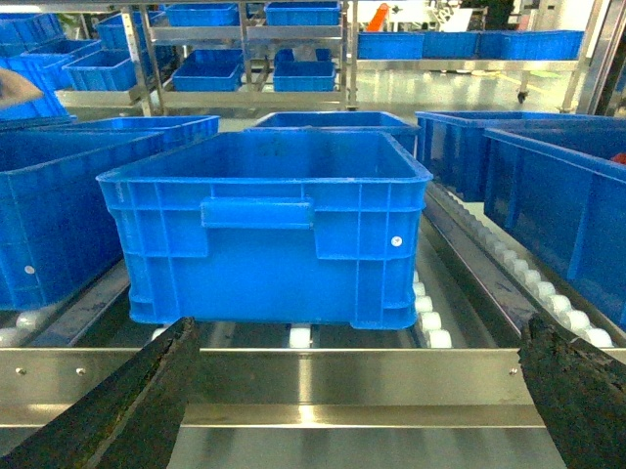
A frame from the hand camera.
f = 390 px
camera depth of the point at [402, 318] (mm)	405
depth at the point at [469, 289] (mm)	510
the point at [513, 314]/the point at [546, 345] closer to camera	point at [546, 345]
